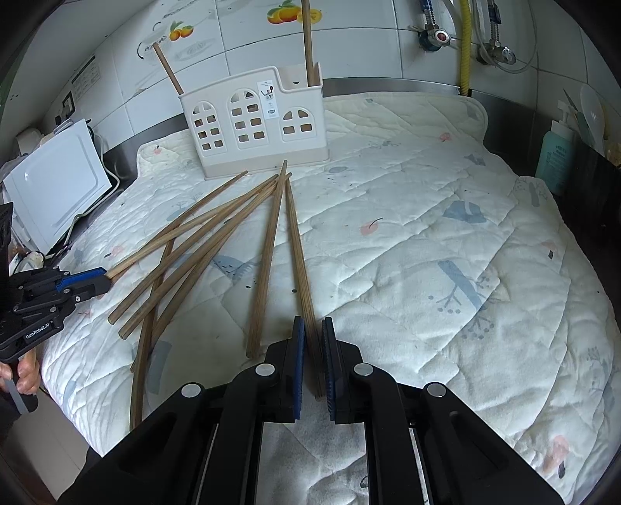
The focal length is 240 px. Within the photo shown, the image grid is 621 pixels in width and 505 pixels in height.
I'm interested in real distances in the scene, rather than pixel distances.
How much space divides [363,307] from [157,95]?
62.5 centimetres

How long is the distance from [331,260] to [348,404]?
0.365 feet

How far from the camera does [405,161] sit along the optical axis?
0.923 feet

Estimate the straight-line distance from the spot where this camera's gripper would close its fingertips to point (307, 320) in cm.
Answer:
0.6

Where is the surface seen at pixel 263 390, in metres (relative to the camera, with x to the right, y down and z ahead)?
(-0.015, 0.040, 0.068)

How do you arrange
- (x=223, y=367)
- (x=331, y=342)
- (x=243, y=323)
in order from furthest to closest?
(x=243, y=323), (x=223, y=367), (x=331, y=342)

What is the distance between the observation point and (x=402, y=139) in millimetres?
351

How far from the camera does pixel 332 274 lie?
0.510 ft

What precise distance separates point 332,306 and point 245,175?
243mm

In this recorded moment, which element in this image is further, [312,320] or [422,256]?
[422,256]

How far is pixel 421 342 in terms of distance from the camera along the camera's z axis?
11.2 cm

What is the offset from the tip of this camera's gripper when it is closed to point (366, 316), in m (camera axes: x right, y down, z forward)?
(0.031, -0.007, 0.001)

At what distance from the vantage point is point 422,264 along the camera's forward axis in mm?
149

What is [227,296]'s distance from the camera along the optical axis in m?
0.156

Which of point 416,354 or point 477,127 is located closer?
point 416,354

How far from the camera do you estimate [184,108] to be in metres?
0.245

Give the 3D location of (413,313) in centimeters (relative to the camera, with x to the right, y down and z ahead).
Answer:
(5.9, 2.8, 12.5)

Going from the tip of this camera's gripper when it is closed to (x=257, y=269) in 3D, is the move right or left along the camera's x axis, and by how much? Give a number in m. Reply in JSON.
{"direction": "left", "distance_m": 0.039}

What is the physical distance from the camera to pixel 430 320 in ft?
0.392

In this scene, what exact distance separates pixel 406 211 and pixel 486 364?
14.4cm

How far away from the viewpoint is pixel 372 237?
17.6cm

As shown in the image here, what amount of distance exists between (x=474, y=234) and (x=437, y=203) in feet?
0.173

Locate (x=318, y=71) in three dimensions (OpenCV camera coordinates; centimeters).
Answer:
(1.1, -24.8, 23.4)

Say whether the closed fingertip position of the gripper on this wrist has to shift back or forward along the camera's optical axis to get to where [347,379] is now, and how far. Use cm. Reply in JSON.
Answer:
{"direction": "back", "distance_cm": 5.6}

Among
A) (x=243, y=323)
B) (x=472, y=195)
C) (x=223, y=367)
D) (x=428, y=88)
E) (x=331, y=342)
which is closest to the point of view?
(x=331, y=342)

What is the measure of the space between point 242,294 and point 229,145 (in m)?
0.231
